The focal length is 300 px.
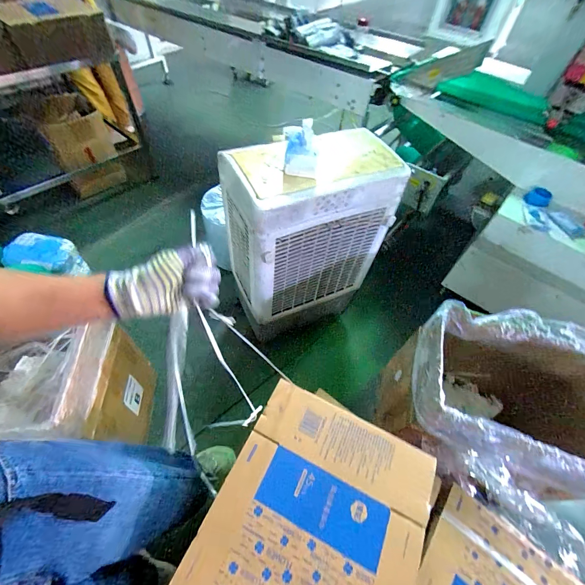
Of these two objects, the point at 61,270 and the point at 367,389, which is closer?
the point at 367,389

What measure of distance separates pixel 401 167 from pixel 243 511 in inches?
40.05

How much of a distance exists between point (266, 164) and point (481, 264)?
1.243m

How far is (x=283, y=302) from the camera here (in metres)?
1.247

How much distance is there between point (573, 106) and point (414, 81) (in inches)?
27.55

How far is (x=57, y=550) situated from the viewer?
15.50 inches

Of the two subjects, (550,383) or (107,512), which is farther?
(550,383)

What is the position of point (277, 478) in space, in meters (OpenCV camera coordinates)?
(-0.030, 0.389, 0.623)

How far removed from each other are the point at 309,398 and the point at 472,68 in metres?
1.715

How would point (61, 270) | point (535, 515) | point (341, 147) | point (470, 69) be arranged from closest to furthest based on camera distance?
1. point (535, 515)
2. point (341, 147)
3. point (470, 69)
4. point (61, 270)

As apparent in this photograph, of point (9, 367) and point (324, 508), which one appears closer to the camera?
point (324, 508)

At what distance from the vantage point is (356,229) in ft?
3.563

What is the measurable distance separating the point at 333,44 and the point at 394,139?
70.5cm

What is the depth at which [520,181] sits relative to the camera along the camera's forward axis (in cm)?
157.5

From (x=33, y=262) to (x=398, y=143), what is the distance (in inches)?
90.92

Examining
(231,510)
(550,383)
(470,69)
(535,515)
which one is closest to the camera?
(231,510)

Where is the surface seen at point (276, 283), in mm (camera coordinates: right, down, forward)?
(-60, -35, 1121)

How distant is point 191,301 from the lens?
424mm

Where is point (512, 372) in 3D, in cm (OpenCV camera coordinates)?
(88.6, 32.3, 120.2)

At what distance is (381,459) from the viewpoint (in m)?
0.651

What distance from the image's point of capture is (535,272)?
4.534 feet

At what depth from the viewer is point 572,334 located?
3.166 feet

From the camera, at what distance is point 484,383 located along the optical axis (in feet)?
4.190
